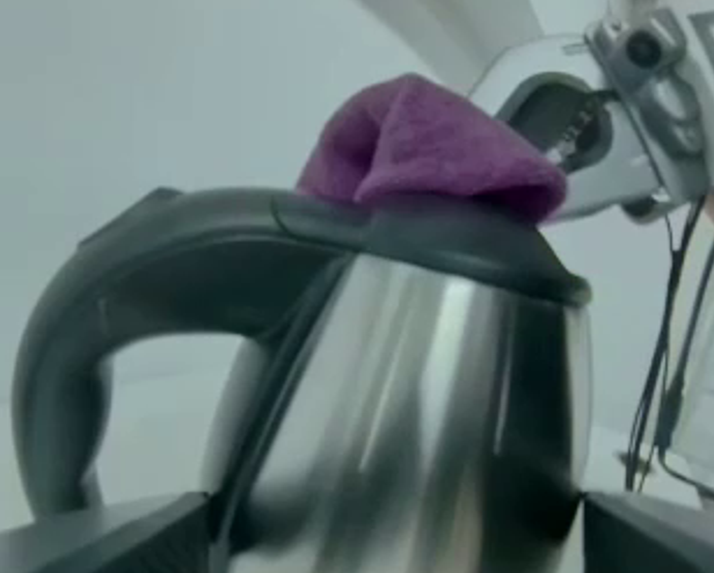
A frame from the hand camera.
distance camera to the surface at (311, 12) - 386 mm
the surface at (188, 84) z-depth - 323 mm
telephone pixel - not in this picture
